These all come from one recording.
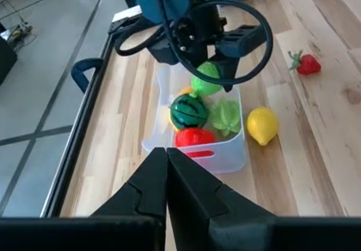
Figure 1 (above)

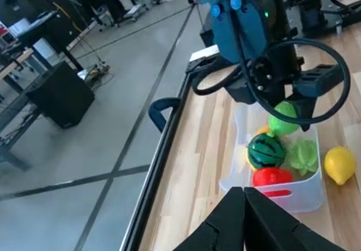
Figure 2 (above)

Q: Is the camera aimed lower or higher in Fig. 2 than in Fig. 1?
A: Higher.
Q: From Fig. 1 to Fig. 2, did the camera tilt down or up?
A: Up.
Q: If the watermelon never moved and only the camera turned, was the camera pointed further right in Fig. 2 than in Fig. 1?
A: No.
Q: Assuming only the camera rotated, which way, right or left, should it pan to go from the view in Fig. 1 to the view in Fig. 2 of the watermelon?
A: Left.
